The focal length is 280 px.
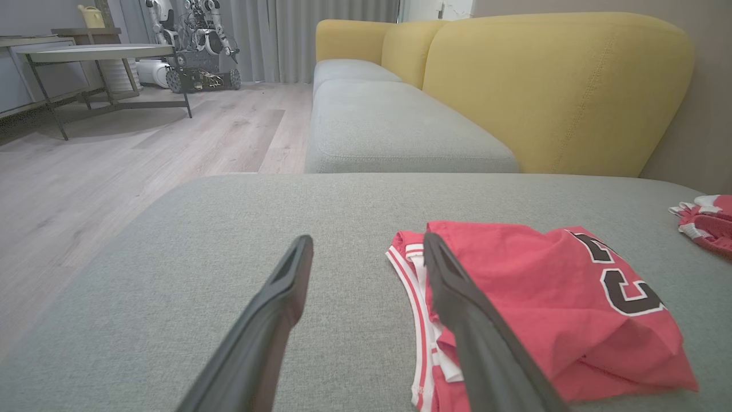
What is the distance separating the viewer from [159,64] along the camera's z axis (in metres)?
2.69

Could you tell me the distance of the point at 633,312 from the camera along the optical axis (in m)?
0.22

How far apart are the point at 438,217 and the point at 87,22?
324.9cm

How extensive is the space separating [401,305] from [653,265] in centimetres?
30.6

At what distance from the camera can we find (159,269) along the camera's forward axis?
283mm

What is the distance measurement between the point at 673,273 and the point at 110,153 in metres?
2.05

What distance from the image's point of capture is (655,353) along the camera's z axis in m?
0.19

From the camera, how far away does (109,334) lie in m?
0.22

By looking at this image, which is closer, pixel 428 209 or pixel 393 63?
pixel 428 209

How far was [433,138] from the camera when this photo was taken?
73.5 cm

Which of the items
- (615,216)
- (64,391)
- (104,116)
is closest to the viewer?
(64,391)

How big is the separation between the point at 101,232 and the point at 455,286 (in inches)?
47.85

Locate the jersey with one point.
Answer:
(543,298)

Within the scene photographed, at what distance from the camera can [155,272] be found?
27.9 centimetres

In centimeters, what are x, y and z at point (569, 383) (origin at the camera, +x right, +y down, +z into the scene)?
(14.2, 11.6, 18.8)

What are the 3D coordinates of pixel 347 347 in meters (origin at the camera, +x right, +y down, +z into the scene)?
(-0.015, 0.102, 0.220)

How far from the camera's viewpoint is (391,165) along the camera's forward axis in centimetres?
67.5

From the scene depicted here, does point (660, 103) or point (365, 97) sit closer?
point (660, 103)
